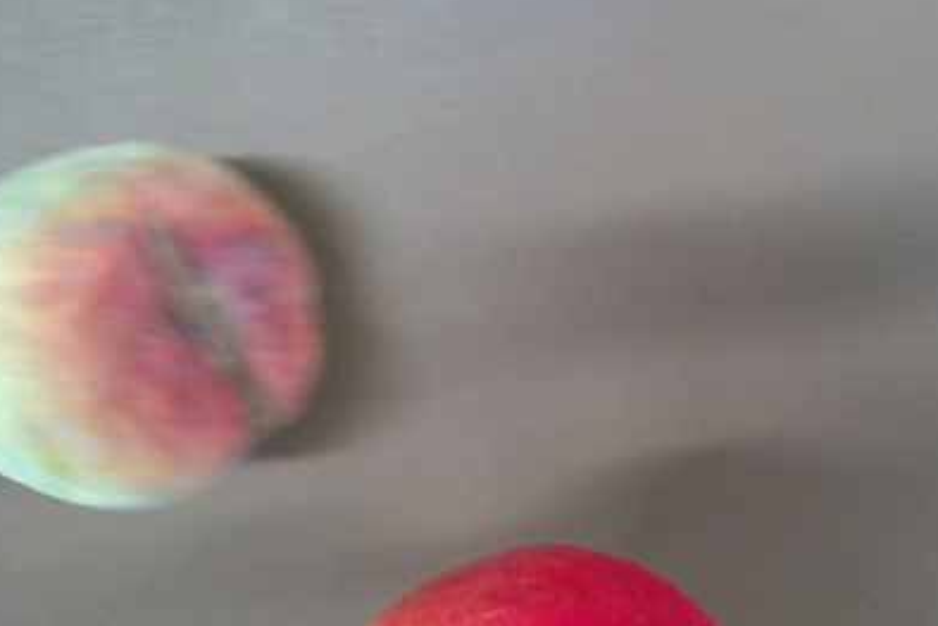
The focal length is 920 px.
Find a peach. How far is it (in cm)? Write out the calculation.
Location: (113, 320)
Edge pixels: (10, 174), (219, 470)
Size in pixels = sqrt((219 - 10)^2 + (470 - 174)^2) = 362 px
True size ≈ 7.2 cm
Depth = focal length * true size / size in pixels = 920 * 7.2 / 362 = 18.3 cm
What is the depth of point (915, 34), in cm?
22.7
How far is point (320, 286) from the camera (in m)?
0.24
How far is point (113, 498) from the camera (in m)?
0.19
